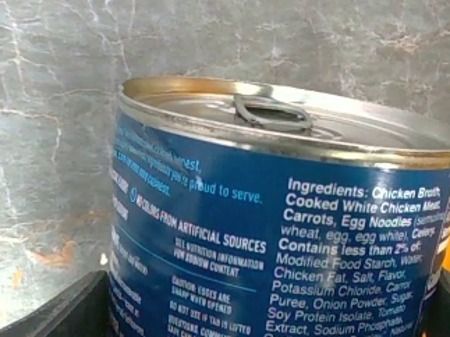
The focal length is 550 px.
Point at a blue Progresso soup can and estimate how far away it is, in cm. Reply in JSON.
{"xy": [280, 230], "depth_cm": 9.6}
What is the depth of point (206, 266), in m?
0.100
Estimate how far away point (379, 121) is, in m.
0.155
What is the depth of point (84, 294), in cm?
12.4
